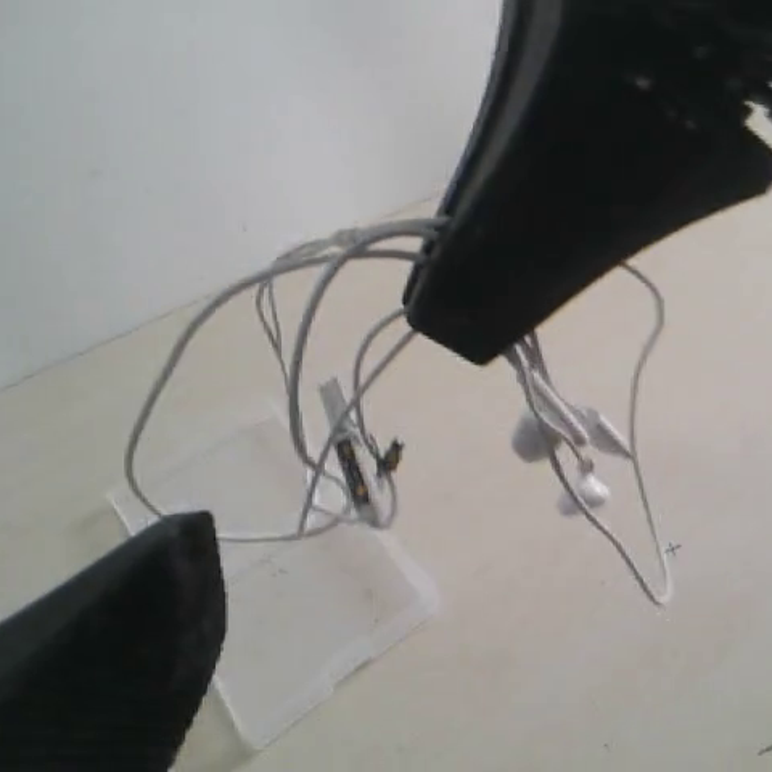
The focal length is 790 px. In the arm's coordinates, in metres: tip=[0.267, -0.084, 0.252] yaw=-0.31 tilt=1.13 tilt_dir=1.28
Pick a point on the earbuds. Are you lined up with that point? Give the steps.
Earbuds: at (584, 488)
Spot straight below the gripper: below the image
Error right in the image: about 0.035 m
Error up in the image: about 0.208 m
Image right, in the arm's axes = (cos(yaw), sin(yaw)) = (cos(-0.31), sin(-0.31)) = (0.952, -0.305)
Image up, in the arm's axes = (-sin(yaw), cos(yaw)) = (0.305, 0.952)
Move = error right * image right + error up * image up = 0.035 * (0.952, -0.305) + 0.208 * (0.305, 0.952) = (0.097, 0.187) m
Target = tip + move = (0.267, -0.084) + (0.097, 0.187) = (0.364, 0.103) m
Length of the move = sqrt(0.097^2 + 0.187^2) = 0.211 m
Lined up (within 0.02 m)? 0.211 >= 0.02, so no
